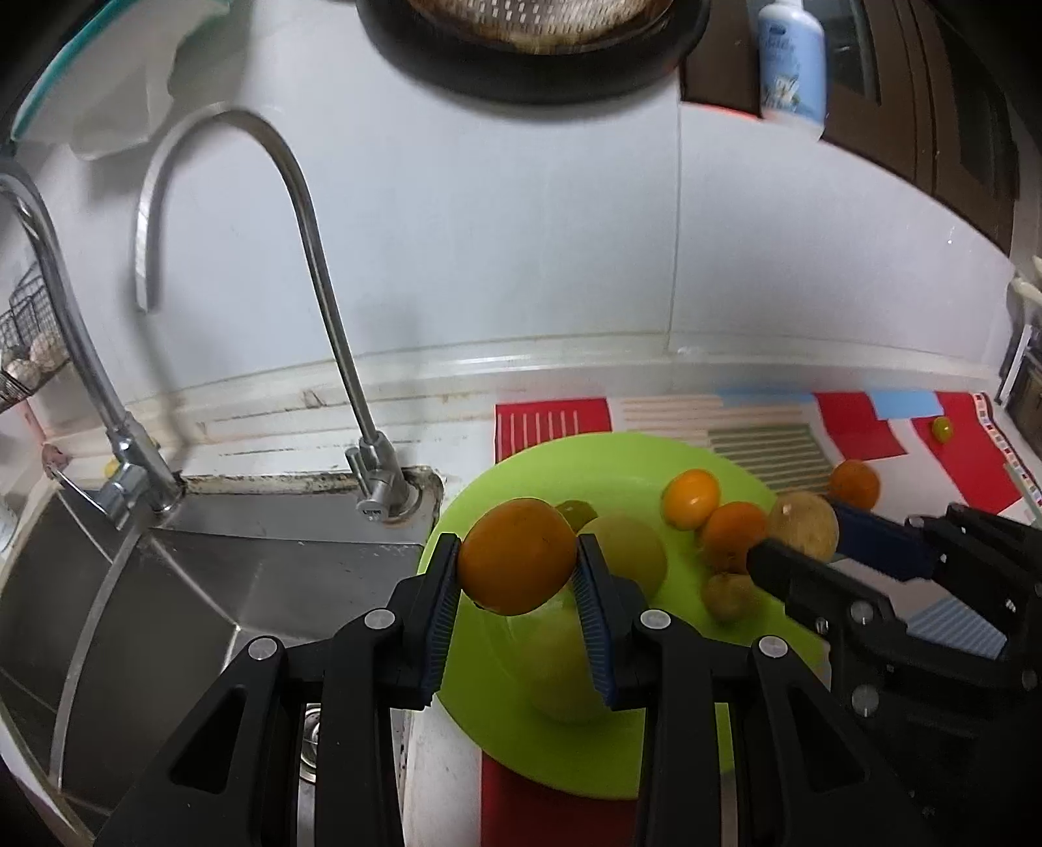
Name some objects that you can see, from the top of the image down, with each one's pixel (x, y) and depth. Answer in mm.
green plate: [628, 473], 249 mm
silver faucet: [385, 494], 243 mm

